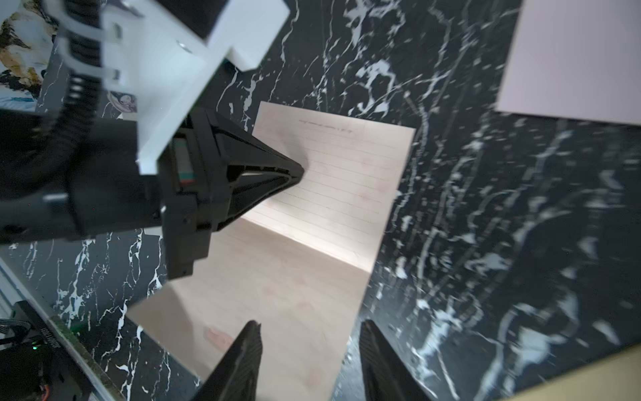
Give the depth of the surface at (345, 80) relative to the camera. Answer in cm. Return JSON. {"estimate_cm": 19}
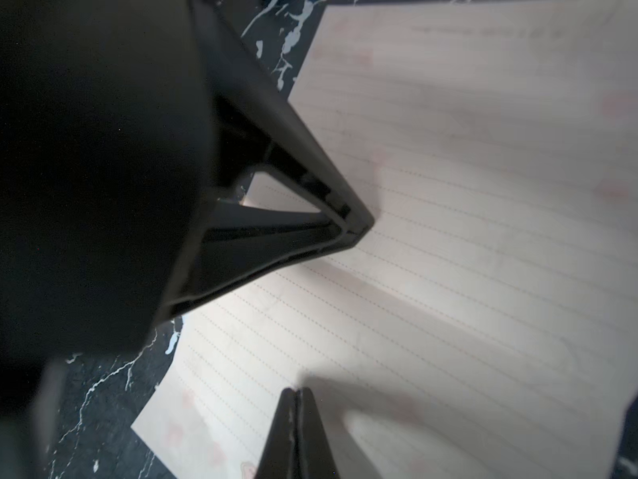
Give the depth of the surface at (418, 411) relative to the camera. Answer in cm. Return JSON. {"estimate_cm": 9}
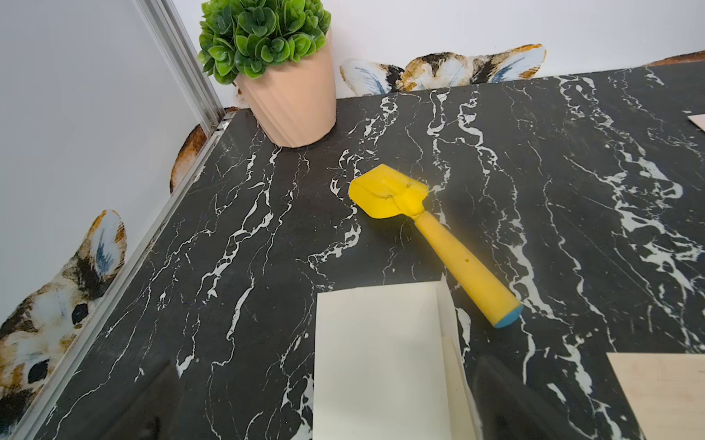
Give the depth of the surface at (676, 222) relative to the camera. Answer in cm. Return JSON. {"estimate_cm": 28}
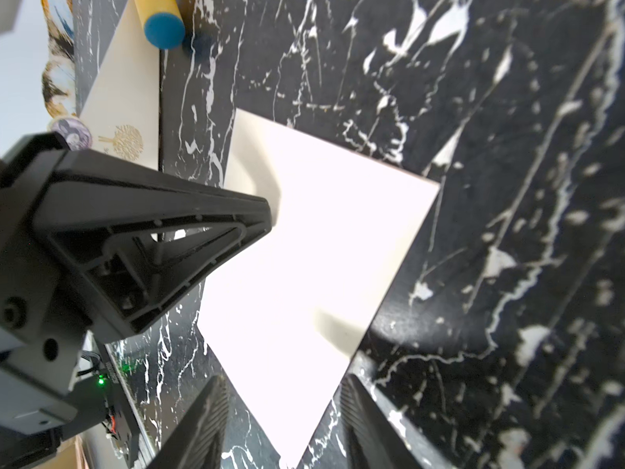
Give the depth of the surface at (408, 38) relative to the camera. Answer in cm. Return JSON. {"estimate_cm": 9}
